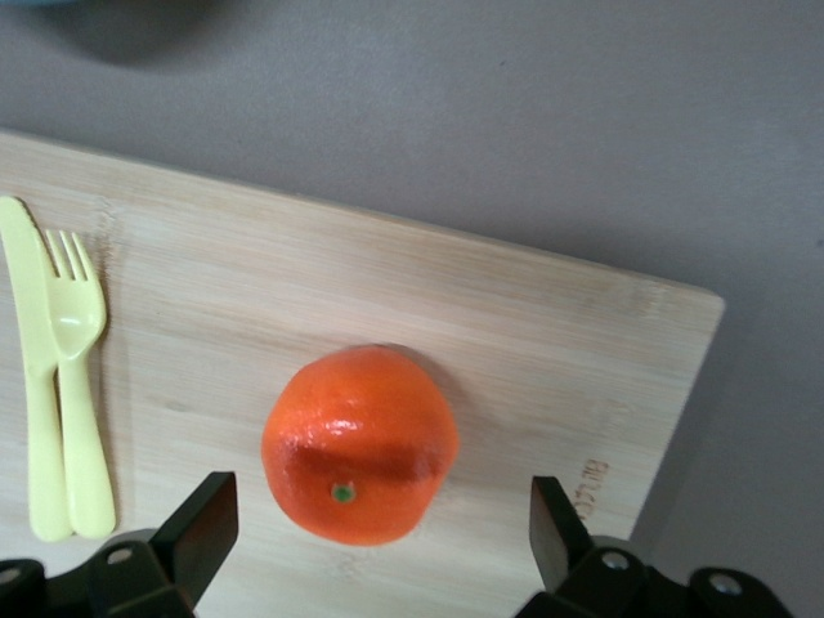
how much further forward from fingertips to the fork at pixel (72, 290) About 6.0 centimeters
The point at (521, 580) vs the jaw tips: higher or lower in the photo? Lower
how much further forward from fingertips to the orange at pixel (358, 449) About 0.8 centimeters
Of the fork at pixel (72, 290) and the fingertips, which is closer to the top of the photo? The fork at pixel (72, 290)
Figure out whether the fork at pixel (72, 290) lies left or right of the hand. Left
